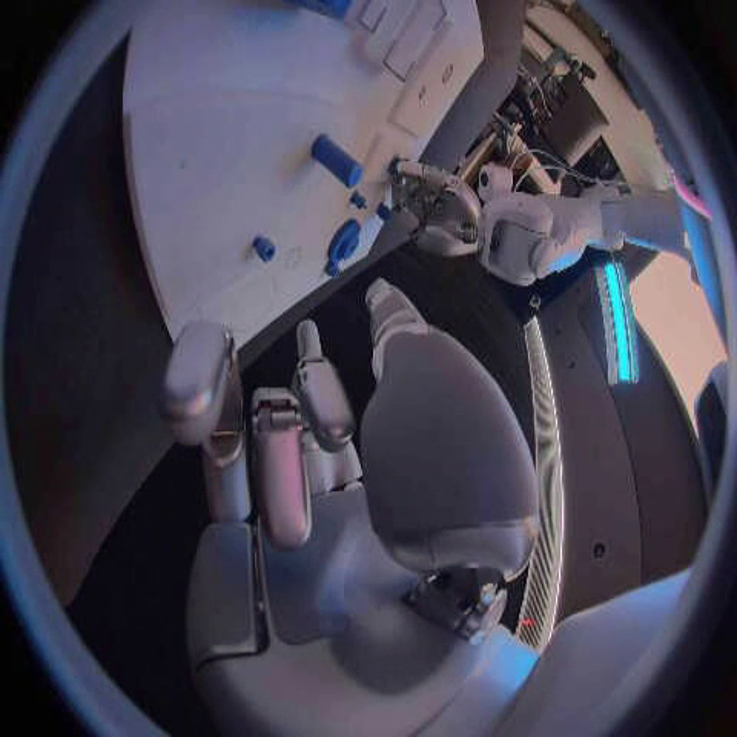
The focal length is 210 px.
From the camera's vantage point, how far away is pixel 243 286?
16.3cm

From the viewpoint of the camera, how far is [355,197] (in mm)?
220

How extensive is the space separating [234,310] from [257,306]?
36 mm

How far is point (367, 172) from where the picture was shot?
195mm

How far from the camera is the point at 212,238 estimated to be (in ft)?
0.317

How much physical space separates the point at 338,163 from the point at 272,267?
10.7cm

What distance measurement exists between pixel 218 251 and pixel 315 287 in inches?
8.46

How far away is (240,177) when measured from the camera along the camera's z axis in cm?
8.5

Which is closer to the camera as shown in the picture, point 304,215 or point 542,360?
point 304,215

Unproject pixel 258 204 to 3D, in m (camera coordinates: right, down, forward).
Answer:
(-0.069, -0.086, 0.112)

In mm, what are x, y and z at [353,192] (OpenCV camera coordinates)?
(-10, -168, 216)

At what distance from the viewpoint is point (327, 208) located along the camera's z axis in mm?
193

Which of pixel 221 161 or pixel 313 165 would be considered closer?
pixel 221 161

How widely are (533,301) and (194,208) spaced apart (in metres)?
3.401

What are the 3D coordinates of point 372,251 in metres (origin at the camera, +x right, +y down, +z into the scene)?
(0.024, -0.223, 0.466)

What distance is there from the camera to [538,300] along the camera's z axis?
2.237 m

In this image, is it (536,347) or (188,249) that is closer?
(188,249)

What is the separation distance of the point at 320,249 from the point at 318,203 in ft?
0.255

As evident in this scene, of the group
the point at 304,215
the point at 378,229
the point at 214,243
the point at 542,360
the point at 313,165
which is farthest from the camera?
the point at 542,360

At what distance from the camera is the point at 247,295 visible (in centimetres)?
17.9

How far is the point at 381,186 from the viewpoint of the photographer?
259 mm

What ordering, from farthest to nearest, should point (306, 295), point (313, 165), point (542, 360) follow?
1. point (542, 360)
2. point (306, 295)
3. point (313, 165)

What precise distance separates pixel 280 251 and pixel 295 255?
35 millimetres
